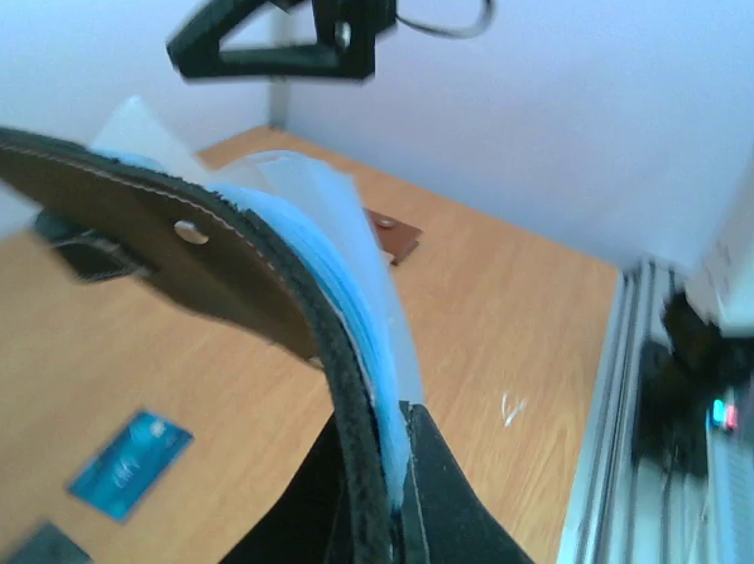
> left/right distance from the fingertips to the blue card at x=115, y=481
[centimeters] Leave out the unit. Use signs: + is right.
-21.6
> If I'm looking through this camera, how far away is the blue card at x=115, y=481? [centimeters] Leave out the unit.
39.8
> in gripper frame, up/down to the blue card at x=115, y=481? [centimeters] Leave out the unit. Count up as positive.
-26.5
